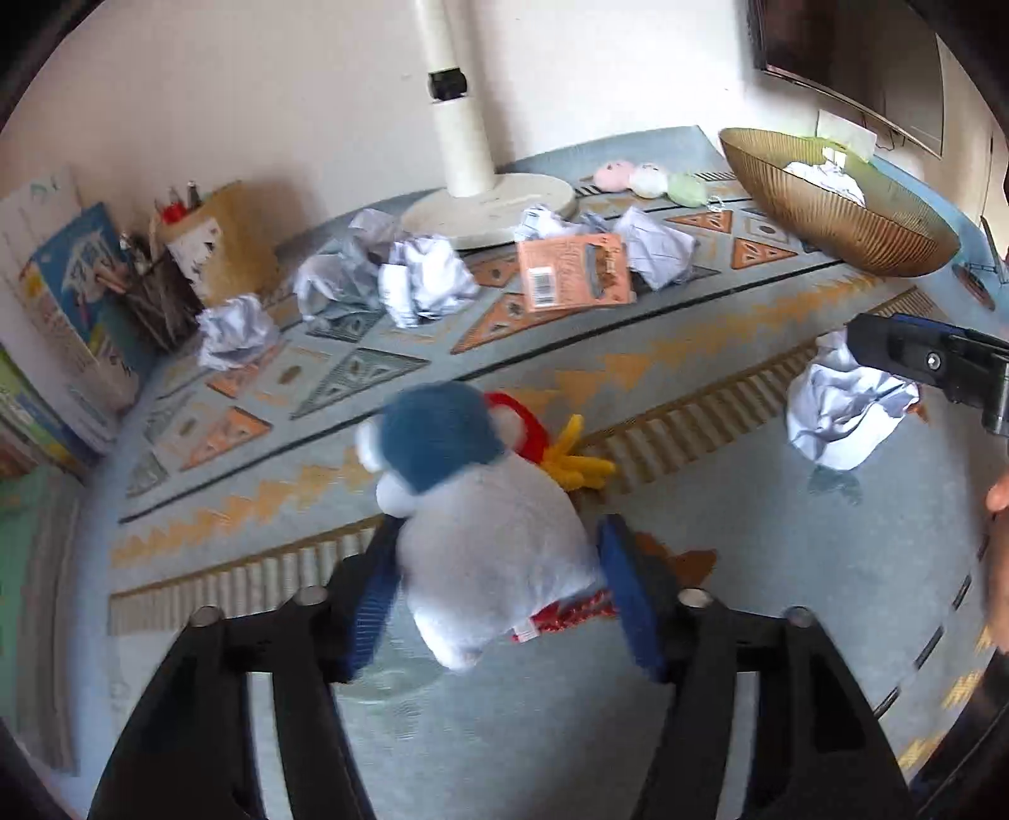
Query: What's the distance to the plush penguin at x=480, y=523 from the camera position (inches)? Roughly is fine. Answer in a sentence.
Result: The estimated depth of the plush penguin at x=480, y=523 from the camera is 4 in.
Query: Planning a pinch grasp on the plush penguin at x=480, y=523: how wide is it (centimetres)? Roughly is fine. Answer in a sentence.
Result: Side to side, the width of the plush penguin at x=480, y=523 is about 5 cm.
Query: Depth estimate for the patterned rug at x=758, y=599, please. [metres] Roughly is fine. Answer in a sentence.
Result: The patterned rug at x=758, y=599 has a depth from the camera of 0.10 m.
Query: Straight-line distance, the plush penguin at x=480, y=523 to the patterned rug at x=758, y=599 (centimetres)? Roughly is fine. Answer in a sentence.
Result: The real-world distance between the plush penguin at x=480, y=523 and the patterned rug at x=758, y=599 is approximately 10 cm.
